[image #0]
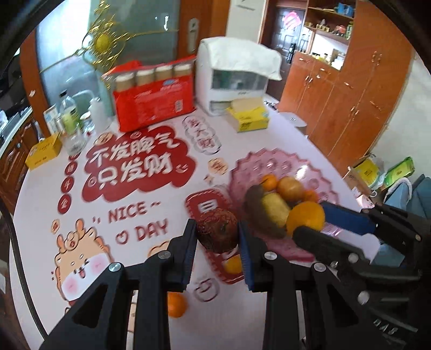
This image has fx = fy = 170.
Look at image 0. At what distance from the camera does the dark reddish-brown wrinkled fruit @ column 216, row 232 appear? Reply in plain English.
The dark reddish-brown wrinkled fruit @ column 216, row 232 is at a depth of 10.5 cm.

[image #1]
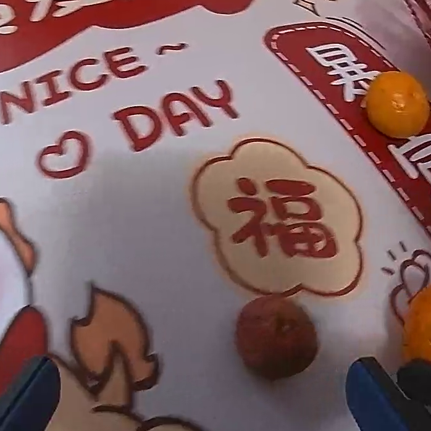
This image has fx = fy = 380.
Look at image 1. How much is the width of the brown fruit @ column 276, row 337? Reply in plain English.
To fit around the brown fruit @ column 276, row 337, the fingers should spread 3.0 cm.

